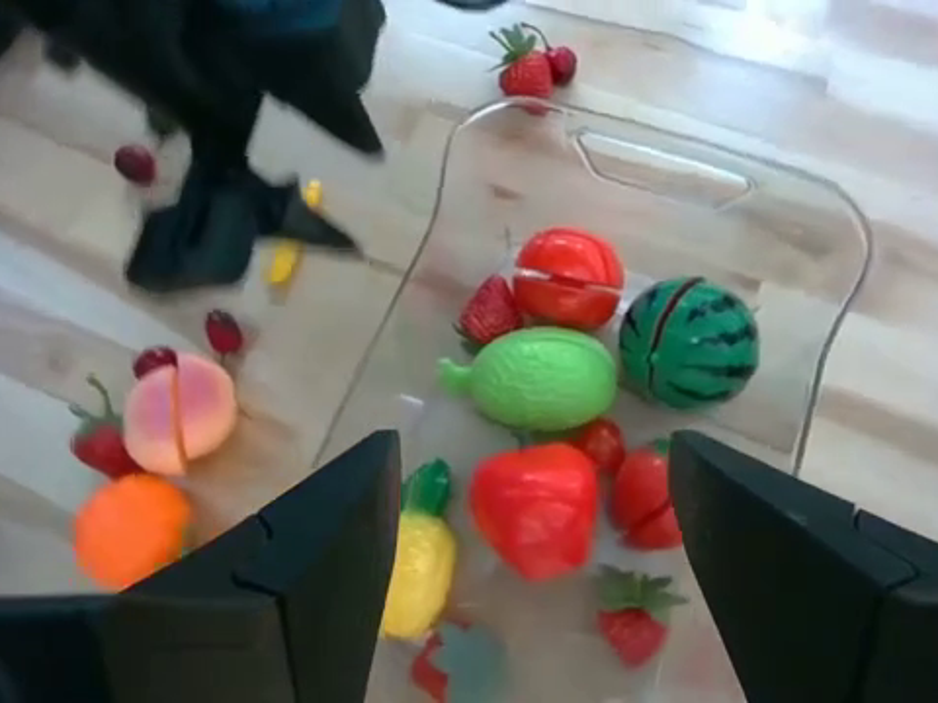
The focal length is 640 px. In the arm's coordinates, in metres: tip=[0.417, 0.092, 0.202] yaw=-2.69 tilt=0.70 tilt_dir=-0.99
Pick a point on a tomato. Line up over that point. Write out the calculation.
Tomato: at (567, 274)
Going straight down, the gripper lands at: (561, 520)
Error right in the image ≈ 0.006 m
Error up in the image ≈ 0.111 m
Image right, in the arm's axes = (cos(yaw), sin(yaw)) = (cos(-2.69), sin(-2.69)) = (-0.900, -0.436)
Image up, in the arm's axes = (-sin(yaw), cos(yaw)) = (0.436, -0.900)
Move = error right * image right + error up * image up = 0.006 * (-0.900, -0.436) + 0.111 * (0.436, -0.900) = (0.043, -0.103) m
New position = tip + move = (0.417, 0.092) + (0.043, -0.103) = (0.460, -0.011) m
Distance to move = sqrt(0.043^2 + (-0.103)^2) = 0.112 m
Lined up before the move (within 0.02 m)? 0.112 >= 0.02, so no
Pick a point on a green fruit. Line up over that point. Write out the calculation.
Green fruit: at (536, 377)
Going straight down, the gripper lands at: (561, 520)
Error right in the image ≈ -0.009 m
Error up in the image ≈ 0.061 m
Image right, in the arm's axes = (cos(yaw), sin(yaw)) = (cos(-2.69), sin(-2.69)) = (-0.900, -0.436)
Image up, in the arm's axes = (-sin(yaw), cos(yaw)) = (0.436, -0.900)
Move = error right * image right + error up * image up = -0.009 * (-0.900, -0.436) + 0.061 * (0.436, -0.900) = (0.035, -0.051) m
New position = tip + move = (0.417, 0.092) + (0.035, -0.051) = (0.452, 0.041) m
Distance to move = sqrt(0.035^2 + (-0.051)^2) = 0.062 m
Lined up before the move (within 0.02 m)? 0.062 >= 0.02, so no
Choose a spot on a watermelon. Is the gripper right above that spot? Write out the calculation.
Watermelon: at (690, 342)
Going straight down, the gripper lands at: (561, 520)
Error right in the image ≈ 0.055 m
Error up in the image ≈ 0.070 m
Image right, in the arm's axes = (cos(yaw), sin(yaw)) = (cos(-2.69), sin(-2.69)) = (-0.900, -0.436)
Image up, in the arm's axes = (-sin(yaw), cos(yaw)) = (0.436, -0.900)
Move = error right * image right + error up * image up = 0.055 * (-0.900, -0.436) + 0.070 * (0.436, -0.900) = (-0.019, -0.087) m
New position = tip + move = (0.417, 0.092) + (-0.019, -0.087) = (0.398, 0.005) m
Distance to move = sqrt((-0.019)^2 + (-0.087)^2) = 0.089 m
Lined up (within 0.02 m)? 0.089 >= 0.02, so no
